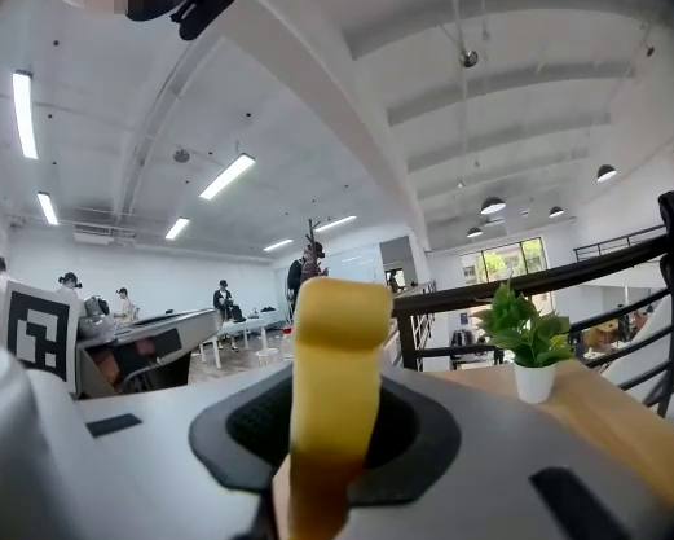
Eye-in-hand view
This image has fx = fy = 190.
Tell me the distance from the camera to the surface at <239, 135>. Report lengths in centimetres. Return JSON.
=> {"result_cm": 260}
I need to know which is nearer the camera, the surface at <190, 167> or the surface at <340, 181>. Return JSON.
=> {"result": "surface at <190, 167>"}
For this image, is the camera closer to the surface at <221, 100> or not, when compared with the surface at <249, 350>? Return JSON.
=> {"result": true}
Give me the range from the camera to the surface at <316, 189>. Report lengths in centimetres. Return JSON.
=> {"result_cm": 485}
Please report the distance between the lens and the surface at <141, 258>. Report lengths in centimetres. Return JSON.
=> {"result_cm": 393}
